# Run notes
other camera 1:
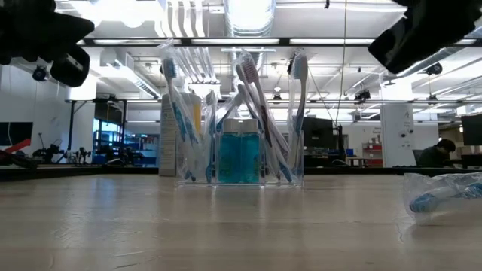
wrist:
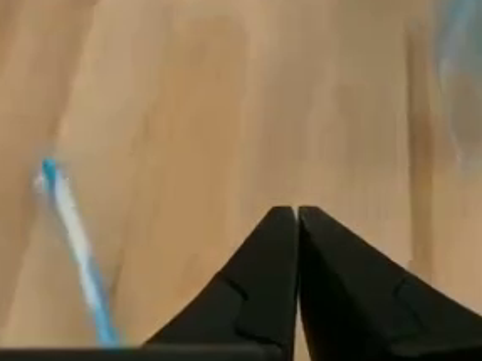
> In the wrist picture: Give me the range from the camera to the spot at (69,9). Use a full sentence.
The z-distance from the camera to the spot at (69,9) is 12.3 in.
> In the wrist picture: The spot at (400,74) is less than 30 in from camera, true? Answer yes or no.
Yes.
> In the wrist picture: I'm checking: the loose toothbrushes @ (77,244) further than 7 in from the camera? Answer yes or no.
Yes.
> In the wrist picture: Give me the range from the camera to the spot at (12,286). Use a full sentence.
The picture puts the spot at (12,286) at a depth of 10.0 in.
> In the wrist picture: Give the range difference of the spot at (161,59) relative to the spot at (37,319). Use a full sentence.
With the spot at (37,319) set to zero depth, the spot at (161,59) sits at 1.9 in.
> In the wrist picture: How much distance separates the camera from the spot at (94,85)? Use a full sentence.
The spot at (94,85) sits 11.5 in from the camera.
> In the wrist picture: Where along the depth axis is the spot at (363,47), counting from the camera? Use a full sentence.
Along the camera's viewing axis, the spot at (363,47) is 11.5 in out.
